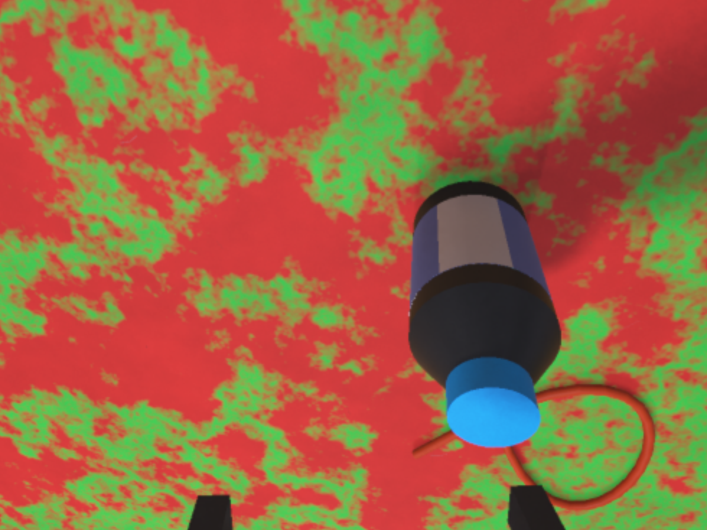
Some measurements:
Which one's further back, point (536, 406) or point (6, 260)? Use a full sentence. Between point (536, 406) and point (6, 260), the more distant from the lens is point (6, 260).
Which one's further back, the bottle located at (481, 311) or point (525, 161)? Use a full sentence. Comparing point (525, 161) and the bottle located at (481, 311), the more distant object is point (525, 161).
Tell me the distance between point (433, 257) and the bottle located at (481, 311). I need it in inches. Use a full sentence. The bottle located at (481, 311) lies at a distance from point (433, 257) of about 1.5 in.
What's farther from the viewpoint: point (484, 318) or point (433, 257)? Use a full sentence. Measured from the camera, the farther of point (484, 318) and point (433, 257) is point (433, 257).
